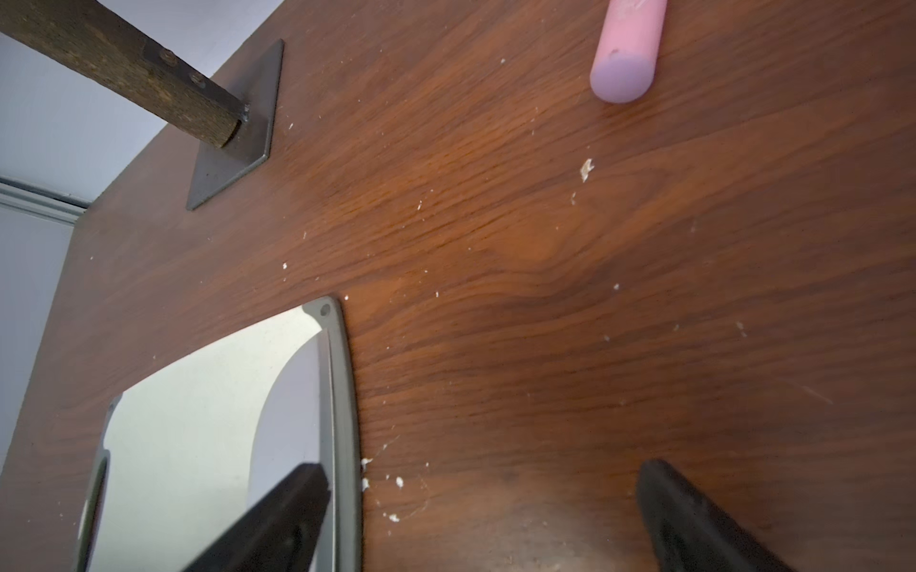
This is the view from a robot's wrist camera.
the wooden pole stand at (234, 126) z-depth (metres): 0.343
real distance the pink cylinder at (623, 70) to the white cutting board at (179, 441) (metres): 0.382
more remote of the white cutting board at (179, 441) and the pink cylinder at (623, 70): white cutting board
